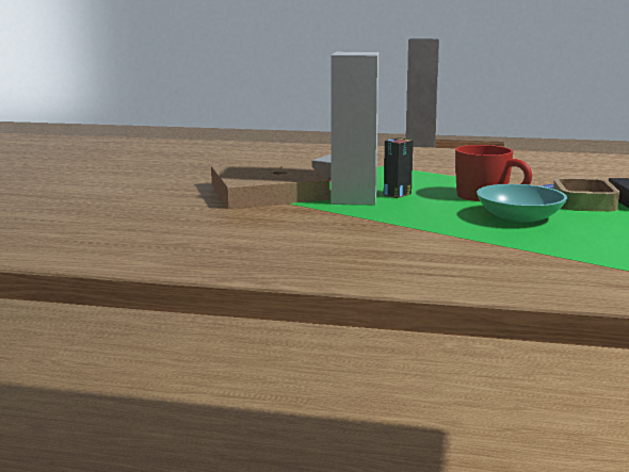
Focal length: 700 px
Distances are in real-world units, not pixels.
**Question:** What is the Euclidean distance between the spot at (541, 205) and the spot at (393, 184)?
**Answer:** 20cm

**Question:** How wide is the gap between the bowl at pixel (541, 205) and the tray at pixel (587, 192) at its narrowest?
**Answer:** 2cm

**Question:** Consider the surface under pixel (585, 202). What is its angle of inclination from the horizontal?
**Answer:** 90 degrees

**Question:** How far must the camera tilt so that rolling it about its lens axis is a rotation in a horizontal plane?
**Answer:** 72 degrees

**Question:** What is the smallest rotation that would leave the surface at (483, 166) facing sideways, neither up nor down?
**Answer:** 3 degrees

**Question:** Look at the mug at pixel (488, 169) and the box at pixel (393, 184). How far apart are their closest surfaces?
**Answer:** 5cm

